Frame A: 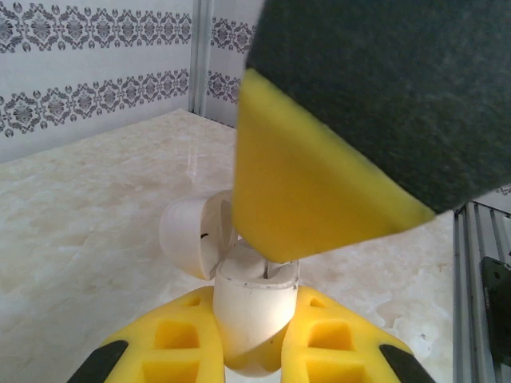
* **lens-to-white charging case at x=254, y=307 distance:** 7.3 cm
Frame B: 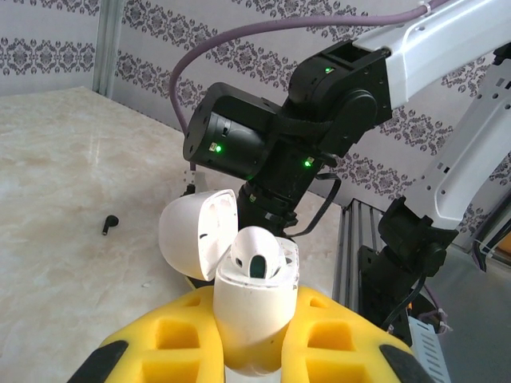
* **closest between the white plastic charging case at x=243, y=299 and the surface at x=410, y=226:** the white plastic charging case at x=243, y=299
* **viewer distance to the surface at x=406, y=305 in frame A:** 39.6 cm
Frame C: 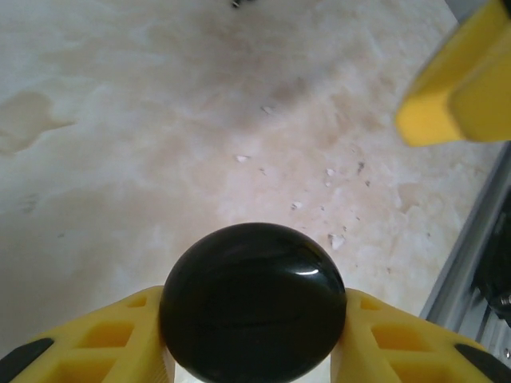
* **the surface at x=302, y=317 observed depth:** 7.3 cm
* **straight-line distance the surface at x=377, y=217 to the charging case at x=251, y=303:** 23.2 cm
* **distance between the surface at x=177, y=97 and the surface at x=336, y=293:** 17.6 cm
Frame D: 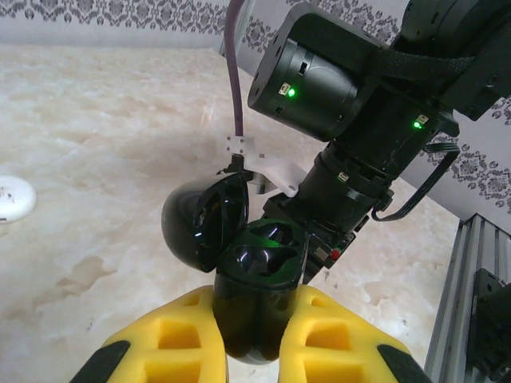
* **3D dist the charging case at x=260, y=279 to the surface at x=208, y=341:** 1.7 cm
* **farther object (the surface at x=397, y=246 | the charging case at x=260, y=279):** the surface at x=397, y=246
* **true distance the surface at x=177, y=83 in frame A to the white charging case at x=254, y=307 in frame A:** 85.7 cm
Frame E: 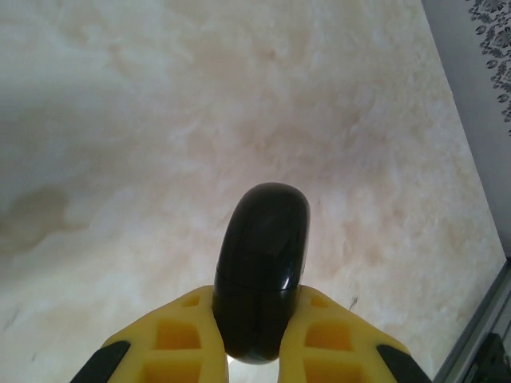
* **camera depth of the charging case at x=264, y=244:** 7.1 cm
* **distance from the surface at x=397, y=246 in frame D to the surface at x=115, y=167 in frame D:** 40.0 cm
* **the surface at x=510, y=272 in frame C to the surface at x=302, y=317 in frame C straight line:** 37.8 cm
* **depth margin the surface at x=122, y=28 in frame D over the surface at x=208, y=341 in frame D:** 55.6 cm
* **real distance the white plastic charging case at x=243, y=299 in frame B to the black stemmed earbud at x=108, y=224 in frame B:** 38.2 cm
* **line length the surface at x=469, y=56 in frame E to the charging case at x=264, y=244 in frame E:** 64.6 cm
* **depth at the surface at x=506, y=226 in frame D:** 62.9 cm
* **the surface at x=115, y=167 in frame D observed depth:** 36.6 cm
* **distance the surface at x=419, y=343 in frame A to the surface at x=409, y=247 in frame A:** 18.1 cm
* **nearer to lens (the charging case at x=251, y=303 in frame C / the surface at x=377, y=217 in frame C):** the charging case at x=251, y=303 in frame C
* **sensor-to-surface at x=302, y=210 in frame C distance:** 23.7 cm
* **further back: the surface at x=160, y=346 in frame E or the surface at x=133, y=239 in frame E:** the surface at x=133, y=239 in frame E
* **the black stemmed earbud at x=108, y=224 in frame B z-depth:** 40.4 cm
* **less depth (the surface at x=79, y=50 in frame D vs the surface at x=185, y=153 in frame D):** the surface at x=185, y=153 in frame D
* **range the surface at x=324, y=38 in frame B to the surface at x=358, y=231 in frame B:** 41.0 cm
